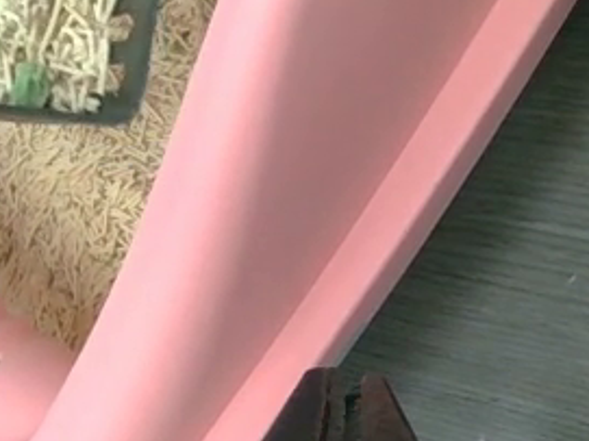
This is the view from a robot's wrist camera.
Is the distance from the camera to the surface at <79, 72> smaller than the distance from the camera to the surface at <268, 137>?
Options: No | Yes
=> No
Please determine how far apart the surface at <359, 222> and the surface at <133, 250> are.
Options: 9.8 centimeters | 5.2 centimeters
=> 5.2 centimeters
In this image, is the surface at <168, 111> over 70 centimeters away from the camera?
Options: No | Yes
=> No
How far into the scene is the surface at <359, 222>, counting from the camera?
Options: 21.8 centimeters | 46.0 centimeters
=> 21.8 centimeters
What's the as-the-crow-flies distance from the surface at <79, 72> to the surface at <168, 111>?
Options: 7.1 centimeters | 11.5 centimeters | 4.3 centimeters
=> 11.5 centimeters
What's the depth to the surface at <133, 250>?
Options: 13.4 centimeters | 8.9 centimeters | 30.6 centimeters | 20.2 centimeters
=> 20.2 centimeters
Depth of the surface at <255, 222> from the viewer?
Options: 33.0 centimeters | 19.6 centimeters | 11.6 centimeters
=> 19.6 centimeters
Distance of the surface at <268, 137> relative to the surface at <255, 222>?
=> 1.9 centimeters.
